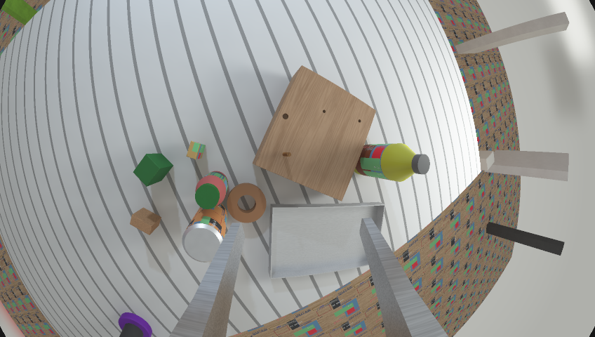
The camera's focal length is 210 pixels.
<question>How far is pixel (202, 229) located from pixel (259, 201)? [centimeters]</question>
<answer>around 14.1 centimetres</answer>
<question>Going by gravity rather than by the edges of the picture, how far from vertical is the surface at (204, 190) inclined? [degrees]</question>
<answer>around 89°</answer>
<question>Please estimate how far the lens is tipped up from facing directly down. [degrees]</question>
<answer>around 17°</answer>
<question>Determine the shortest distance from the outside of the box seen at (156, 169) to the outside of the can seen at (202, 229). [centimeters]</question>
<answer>around 8.4 centimetres</answer>
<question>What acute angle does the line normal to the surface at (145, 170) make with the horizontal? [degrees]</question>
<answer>around 90°</answer>
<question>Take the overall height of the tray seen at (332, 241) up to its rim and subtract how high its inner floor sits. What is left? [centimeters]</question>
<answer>around 2.2 centimetres</answer>
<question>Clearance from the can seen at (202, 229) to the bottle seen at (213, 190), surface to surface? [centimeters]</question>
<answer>around 0.9 centimetres</answer>
